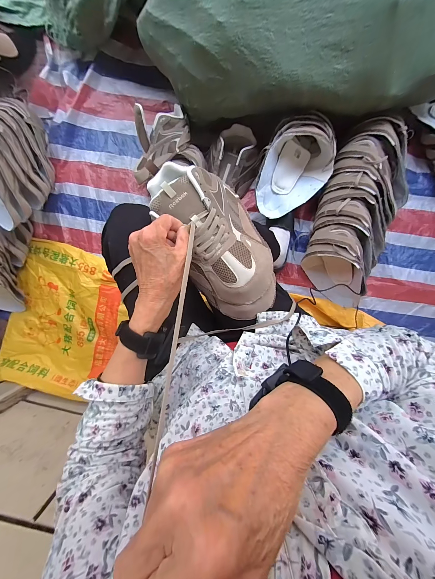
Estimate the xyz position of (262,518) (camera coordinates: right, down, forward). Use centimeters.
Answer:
(2.4, 12.1, 11.6)

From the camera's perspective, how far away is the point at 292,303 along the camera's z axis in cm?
39.0

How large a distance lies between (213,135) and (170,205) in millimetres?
522

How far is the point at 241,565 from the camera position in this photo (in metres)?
0.10

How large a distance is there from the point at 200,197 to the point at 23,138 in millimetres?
717

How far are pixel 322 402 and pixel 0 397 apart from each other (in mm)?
971

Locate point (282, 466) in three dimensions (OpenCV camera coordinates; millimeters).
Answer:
(40, 111, 138)

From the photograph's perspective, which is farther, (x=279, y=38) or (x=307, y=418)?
(x=279, y=38)

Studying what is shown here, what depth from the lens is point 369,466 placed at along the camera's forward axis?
0.18 m

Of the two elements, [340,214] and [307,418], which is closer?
[307,418]

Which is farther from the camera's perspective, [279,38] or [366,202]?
[366,202]

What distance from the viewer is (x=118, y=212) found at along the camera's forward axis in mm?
389

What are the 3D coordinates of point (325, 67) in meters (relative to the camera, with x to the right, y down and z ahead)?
(0.234, -0.482, 0.479)

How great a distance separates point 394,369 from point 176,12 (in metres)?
0.75

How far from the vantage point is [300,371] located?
200 millimetres

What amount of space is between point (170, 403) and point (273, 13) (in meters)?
0.76

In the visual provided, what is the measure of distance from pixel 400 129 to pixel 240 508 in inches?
34.03

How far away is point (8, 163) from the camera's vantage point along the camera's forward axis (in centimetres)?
62.0

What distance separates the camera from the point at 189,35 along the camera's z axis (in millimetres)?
474

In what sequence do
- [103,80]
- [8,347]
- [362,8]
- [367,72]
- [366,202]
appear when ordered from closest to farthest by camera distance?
[362,8]
[367,72]
[366,202]
[103,80]
[8,347]

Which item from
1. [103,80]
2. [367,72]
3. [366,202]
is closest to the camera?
[367,72]

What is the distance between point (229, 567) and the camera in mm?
97

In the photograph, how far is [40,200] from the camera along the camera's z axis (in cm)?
69.4
